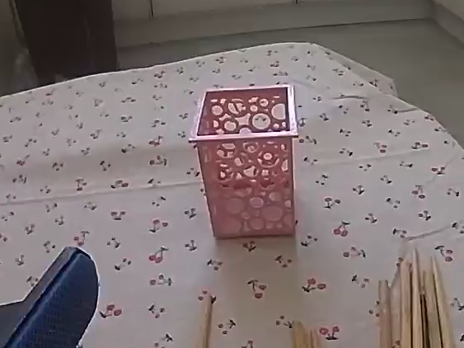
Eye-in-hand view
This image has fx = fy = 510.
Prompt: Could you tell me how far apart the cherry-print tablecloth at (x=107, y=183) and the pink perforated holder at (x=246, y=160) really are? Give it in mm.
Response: 182

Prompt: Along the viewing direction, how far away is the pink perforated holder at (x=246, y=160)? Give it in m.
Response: 0.369

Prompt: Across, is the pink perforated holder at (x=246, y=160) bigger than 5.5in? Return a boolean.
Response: false

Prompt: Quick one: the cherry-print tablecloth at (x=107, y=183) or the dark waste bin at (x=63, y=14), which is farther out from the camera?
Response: dark waste bin

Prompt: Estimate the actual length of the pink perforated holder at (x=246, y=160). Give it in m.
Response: 0.124

